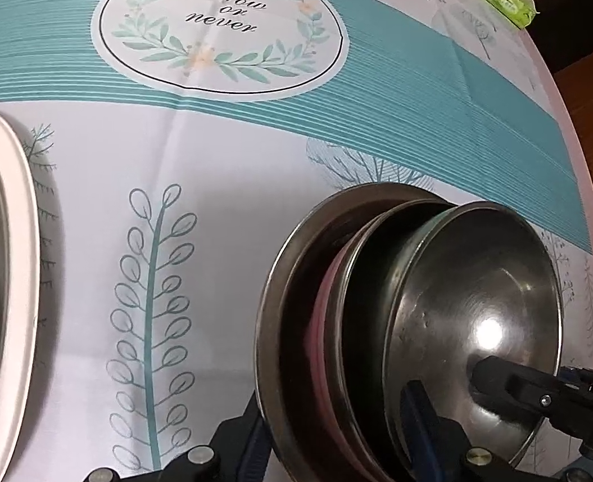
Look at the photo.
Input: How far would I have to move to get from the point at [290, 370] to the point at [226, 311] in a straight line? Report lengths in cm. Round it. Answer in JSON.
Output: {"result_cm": 7}
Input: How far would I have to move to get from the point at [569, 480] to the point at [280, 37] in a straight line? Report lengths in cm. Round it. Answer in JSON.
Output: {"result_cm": 29}
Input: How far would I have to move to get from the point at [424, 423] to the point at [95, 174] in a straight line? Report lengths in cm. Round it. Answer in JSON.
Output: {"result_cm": 18}
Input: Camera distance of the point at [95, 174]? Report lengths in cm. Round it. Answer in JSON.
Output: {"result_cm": 16}
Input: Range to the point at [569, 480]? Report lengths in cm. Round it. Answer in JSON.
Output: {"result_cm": 5}
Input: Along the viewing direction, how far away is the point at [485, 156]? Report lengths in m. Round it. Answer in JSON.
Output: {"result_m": 0.29}
